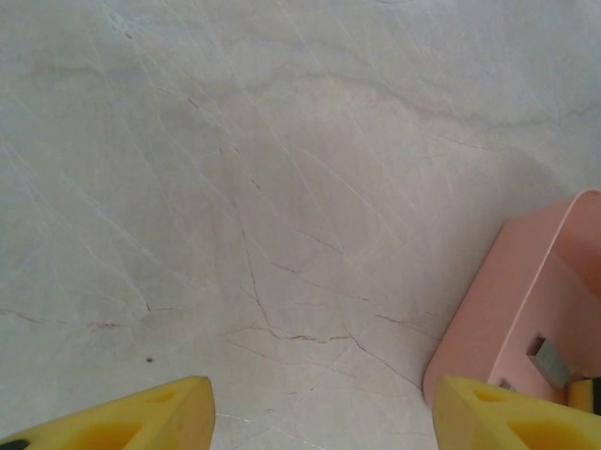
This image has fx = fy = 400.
Operator: Straight-line distance, gripper fingertips to the salmon-pink plastic tray at pixel x=565, y=276 (millimetres)? Leave out the unit.
Robot: 196
